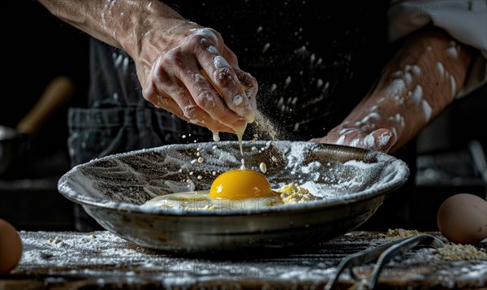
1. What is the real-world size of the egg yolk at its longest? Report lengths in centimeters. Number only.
4.2
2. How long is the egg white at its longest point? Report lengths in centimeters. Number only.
12.2
